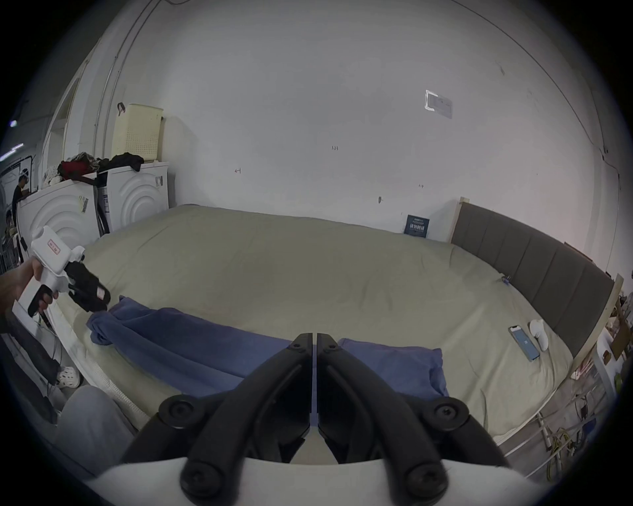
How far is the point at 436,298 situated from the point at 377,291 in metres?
0.189

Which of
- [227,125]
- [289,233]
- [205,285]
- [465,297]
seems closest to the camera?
[205,285]

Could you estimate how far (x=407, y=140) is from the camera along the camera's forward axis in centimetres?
97.3

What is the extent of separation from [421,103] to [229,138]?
1.321 m

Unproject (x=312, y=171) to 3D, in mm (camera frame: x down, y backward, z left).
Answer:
(-512, -1115, 23)

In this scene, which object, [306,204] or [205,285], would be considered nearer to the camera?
[205,285]

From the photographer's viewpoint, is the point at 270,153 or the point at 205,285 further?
the point at 270,153

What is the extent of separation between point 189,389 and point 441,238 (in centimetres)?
153.0

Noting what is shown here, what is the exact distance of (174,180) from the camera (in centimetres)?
118.5

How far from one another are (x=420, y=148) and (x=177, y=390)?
4.823 ft

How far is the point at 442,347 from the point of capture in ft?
1.000

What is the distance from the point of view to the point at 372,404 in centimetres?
4.7

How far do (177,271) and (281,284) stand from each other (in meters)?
0.299

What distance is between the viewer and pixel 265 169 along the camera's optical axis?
1129 mm

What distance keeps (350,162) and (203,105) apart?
1.192 meters

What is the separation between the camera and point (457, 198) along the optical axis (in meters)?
1.071

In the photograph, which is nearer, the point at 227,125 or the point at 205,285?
the point at 205,285

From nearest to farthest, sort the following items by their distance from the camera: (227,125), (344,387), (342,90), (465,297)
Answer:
1. (344,387)
2. (465,297)
3. (342,90)
4. (227,125)

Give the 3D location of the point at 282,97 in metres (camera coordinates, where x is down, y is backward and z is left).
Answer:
(-1.006, -0.928, 0.218)

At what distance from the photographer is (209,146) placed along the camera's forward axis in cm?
107.6

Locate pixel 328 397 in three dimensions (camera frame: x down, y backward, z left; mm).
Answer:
(71, -74, -6)

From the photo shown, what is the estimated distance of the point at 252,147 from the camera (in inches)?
42.26

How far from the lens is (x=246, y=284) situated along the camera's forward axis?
436 mm
